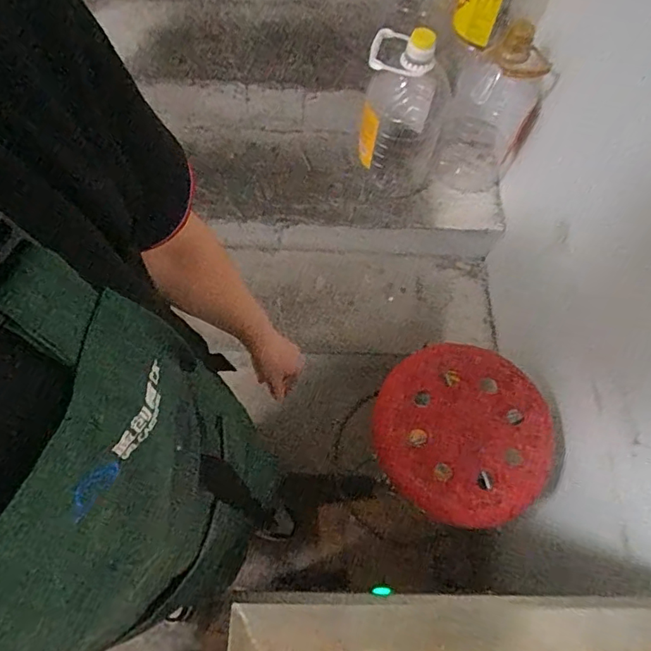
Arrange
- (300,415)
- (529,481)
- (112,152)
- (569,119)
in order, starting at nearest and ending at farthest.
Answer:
(112,152) → (529,481) → (569,119) → (300,415)

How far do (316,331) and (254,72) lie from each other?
57.5 centimetres

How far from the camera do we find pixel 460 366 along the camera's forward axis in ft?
2.67

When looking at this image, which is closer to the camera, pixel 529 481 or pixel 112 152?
pixel 112 152

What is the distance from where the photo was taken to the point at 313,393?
3.910ft

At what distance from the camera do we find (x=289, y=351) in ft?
2.22

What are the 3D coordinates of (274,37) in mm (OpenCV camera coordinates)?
(-112, -638, 1093)

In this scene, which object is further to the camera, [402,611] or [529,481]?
[529,481]

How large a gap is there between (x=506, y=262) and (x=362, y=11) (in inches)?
27.15

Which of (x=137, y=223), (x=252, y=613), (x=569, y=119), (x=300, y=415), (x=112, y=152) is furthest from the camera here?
(x=300, y=415)

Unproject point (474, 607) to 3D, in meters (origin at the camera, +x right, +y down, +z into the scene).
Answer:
(0.145, 0.276, 0.503)

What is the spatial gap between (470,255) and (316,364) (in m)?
0.45

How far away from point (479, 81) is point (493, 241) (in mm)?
344

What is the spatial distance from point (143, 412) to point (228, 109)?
1.03m

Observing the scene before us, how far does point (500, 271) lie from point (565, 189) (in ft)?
0.77

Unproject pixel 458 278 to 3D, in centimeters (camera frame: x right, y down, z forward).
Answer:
(31.9, -11.4, 120.7)

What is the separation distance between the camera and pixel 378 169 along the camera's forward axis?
1.08 meters

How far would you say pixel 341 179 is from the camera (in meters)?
1.13

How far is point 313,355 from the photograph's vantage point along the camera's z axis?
3.790 feet

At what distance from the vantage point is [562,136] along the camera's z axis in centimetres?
106.4

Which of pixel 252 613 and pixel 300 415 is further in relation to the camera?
pixel 300 415

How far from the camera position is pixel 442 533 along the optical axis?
1093mm

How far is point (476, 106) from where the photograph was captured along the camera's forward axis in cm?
105.1
